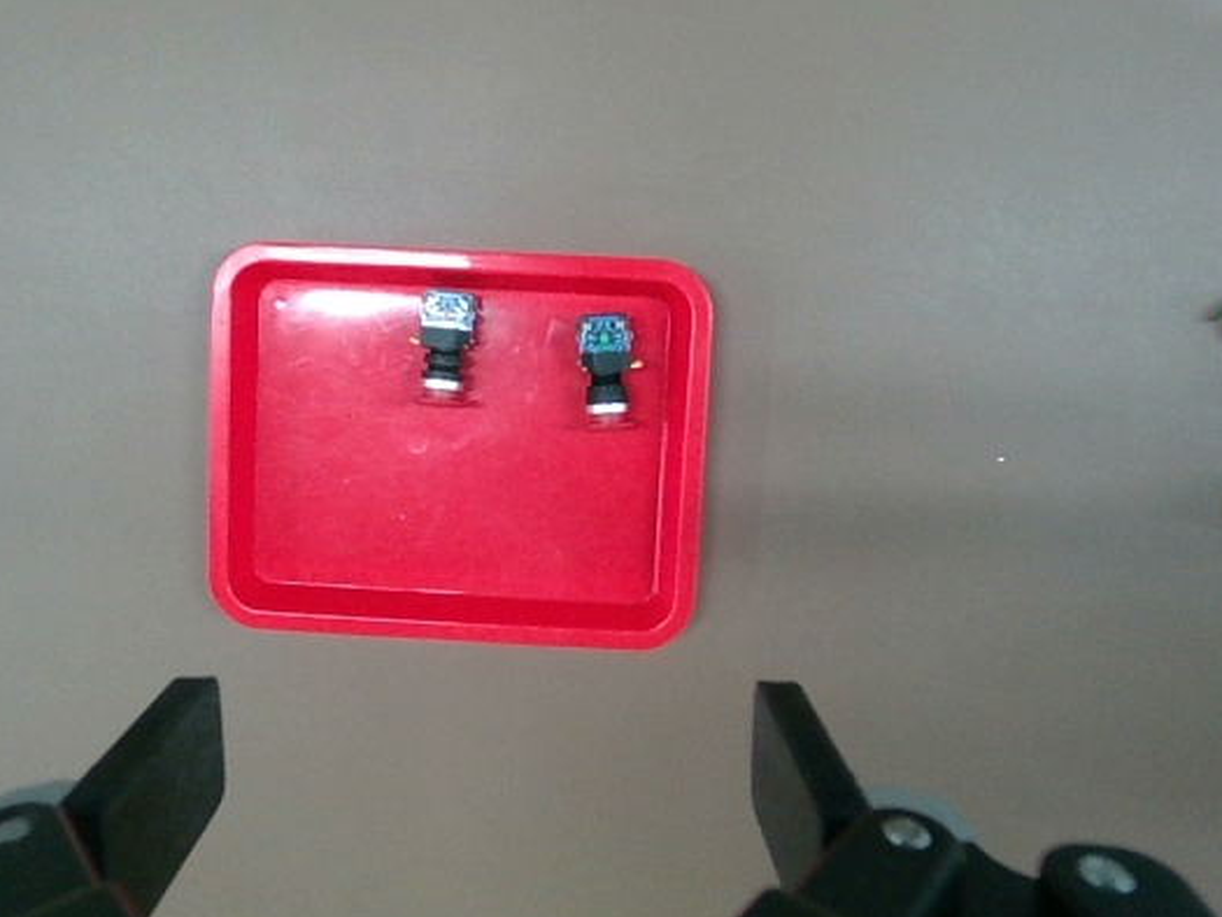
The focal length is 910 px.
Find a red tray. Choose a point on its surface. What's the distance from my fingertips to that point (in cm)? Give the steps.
Where the fingertips would meet: pixel (488, 737), depth ≈ 16.4 cm
Red tray: pixel (499, 515), depth ≈ 63.7 cm
Ahead = object depth - fingertip depth = 63.7 - 16.4 = 47.3 cm
Right of the fingertips ≈ -2.2 cm
Down from the fingertips ≈ 2.2 cm
Distance = √(ahead² + right² + down²) = √(47.3² + (-2.2)² + 2.2²) = 47.4 cm
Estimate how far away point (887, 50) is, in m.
0.60
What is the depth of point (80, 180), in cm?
61.9
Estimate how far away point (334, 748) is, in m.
0.66
